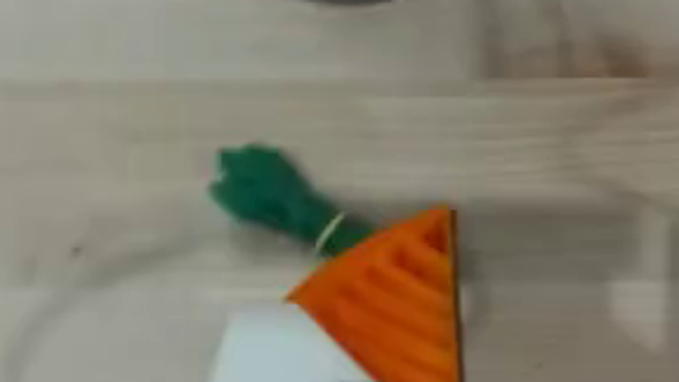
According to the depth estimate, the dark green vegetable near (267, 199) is 36 centimetres from the camera.
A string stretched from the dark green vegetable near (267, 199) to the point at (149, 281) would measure 6 centimetres.
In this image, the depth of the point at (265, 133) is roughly 38 centimetres.
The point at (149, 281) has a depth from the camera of 38 centimetres.
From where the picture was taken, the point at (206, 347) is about 38 centimetres away.
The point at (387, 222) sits 37 centimetres from the camera.
